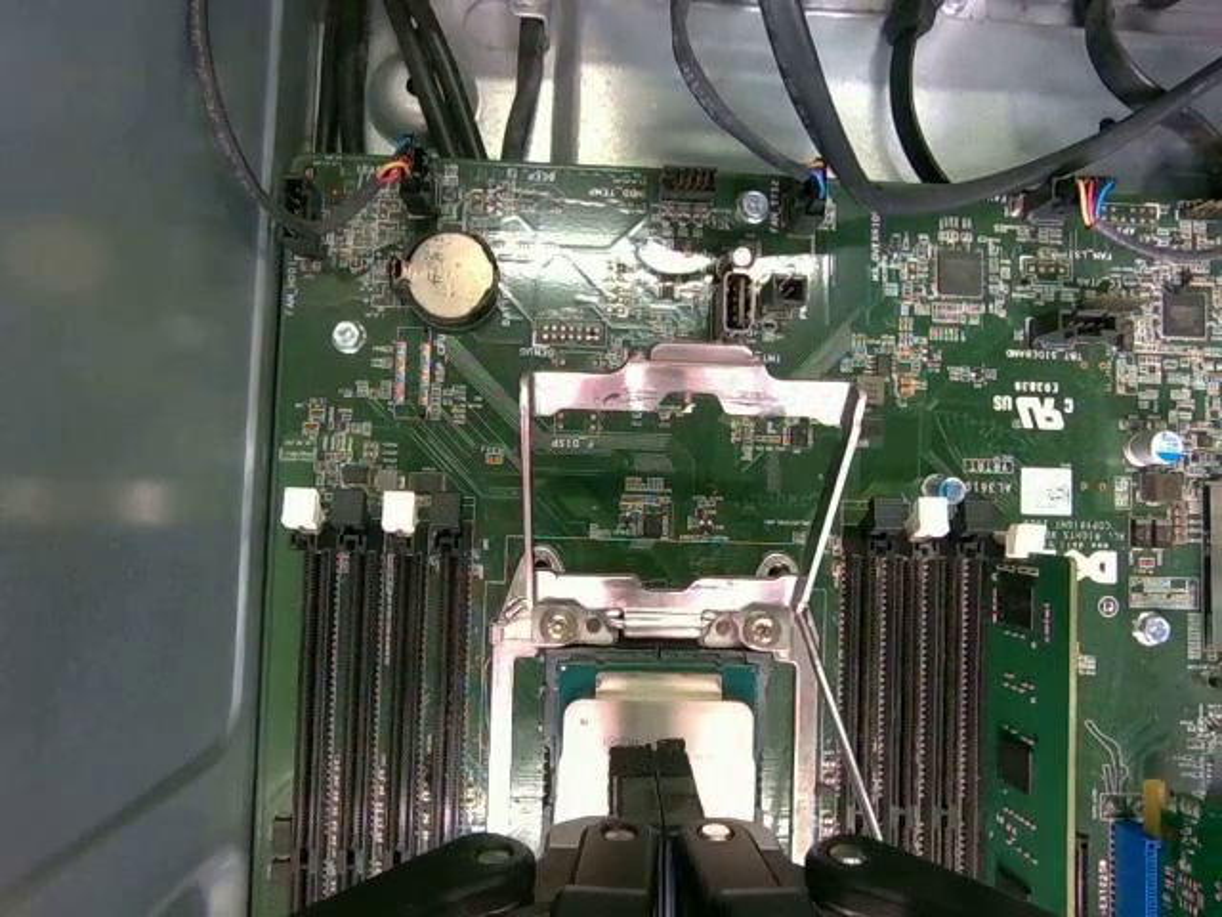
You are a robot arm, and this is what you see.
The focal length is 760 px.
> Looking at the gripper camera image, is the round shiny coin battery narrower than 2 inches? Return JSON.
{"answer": true}
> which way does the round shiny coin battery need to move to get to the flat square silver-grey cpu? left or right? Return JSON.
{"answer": "right"}
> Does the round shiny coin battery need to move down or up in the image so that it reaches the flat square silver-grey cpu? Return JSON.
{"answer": "down"}
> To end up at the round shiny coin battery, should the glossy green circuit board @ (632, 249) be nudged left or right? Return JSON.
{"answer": "left"}
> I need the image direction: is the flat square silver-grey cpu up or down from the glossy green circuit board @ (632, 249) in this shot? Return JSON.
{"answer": "down"}
